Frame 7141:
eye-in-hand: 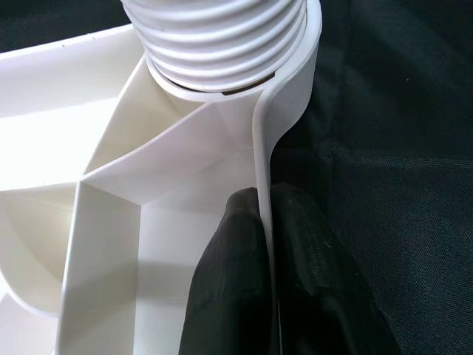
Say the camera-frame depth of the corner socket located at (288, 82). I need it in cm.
9.0 cm
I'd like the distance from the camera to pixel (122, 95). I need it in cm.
12.2 cm
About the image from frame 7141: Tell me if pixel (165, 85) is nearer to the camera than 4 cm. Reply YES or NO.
NO
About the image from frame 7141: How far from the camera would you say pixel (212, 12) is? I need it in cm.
6.8 cm
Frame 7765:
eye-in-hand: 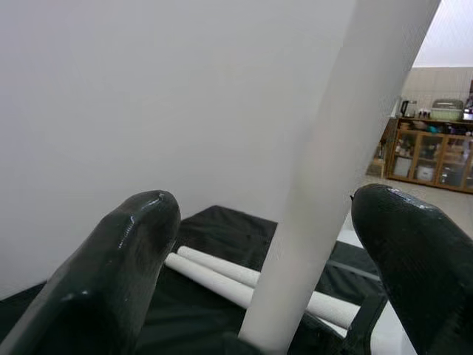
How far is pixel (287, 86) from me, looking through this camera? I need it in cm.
84.5 cm
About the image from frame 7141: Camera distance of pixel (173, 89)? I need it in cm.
9.5 cm
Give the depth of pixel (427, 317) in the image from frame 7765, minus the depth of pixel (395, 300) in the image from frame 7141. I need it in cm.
-3.3 cm
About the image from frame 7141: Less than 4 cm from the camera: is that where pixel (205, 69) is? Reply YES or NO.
NO
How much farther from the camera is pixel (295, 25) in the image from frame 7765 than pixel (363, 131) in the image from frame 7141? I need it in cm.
68.9 cm
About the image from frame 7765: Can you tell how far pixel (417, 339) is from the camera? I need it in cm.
6.6 cm
